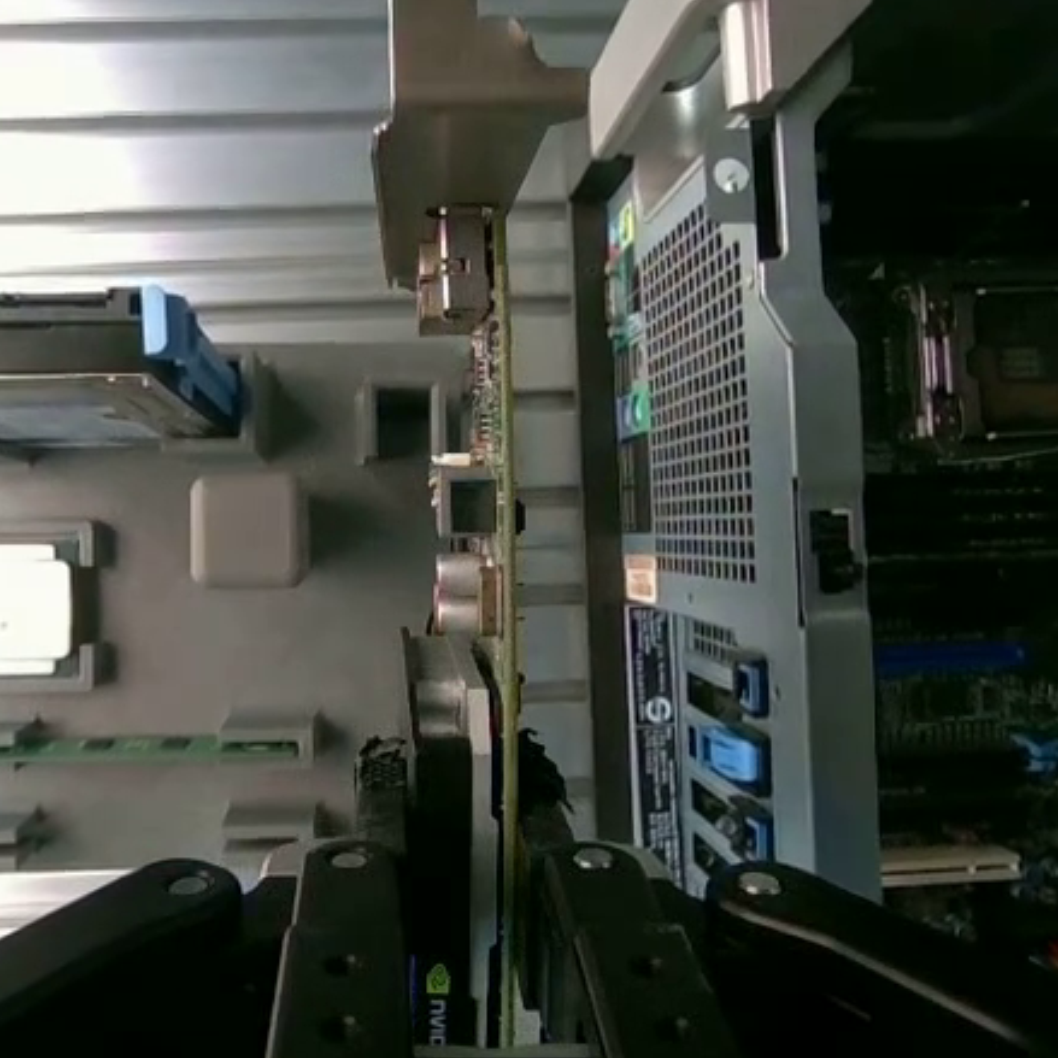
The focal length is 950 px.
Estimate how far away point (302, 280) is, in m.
0.39
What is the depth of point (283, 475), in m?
0.24
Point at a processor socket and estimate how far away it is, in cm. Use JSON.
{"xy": [1020, 353], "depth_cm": 38.0}
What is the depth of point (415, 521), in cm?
38.6
